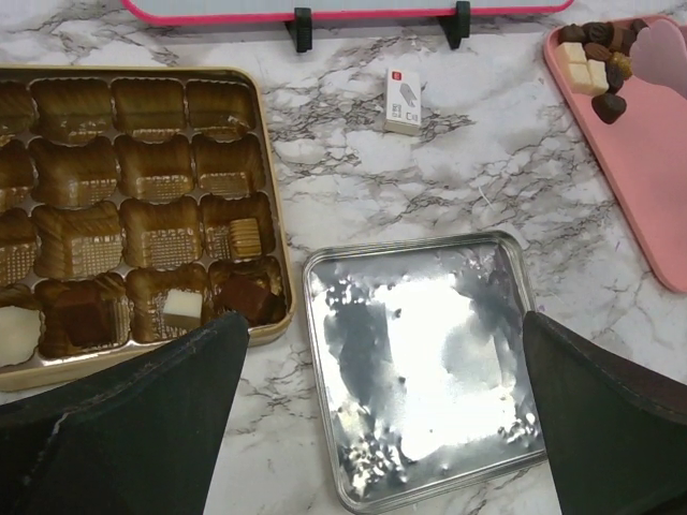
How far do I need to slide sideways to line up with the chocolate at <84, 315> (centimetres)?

Left 17.2 cm

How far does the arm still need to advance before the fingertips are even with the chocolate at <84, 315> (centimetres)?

6.3 cm

